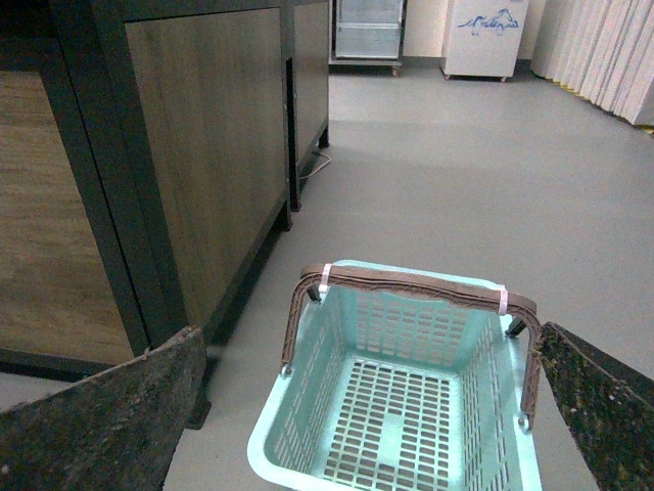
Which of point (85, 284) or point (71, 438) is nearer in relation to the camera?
point (71, 438)

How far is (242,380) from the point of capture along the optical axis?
712mm

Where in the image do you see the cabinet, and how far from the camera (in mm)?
(183,152), 550 mm

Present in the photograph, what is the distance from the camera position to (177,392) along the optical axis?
0.089 metres

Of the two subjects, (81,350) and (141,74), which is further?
(81,350)

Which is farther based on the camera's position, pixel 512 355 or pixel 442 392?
pixel 442 392

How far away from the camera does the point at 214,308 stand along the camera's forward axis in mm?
715

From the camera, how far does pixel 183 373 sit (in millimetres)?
91

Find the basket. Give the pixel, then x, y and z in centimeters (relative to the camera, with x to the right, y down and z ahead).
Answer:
(307, 429), at (-2.6, 24.0, 54.8)

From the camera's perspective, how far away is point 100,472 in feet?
0.224

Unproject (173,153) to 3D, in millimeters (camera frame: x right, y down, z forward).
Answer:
(-197, -125, 524)

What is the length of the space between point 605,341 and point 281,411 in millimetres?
682

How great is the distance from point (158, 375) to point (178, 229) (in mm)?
506

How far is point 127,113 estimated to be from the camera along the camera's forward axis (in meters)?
0.425

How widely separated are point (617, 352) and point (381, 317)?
1.540ft

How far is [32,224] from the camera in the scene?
0.516 metres

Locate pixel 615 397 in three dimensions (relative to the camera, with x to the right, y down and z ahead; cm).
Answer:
(5.5, 2.8, 7.6)

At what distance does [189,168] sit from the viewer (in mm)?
569
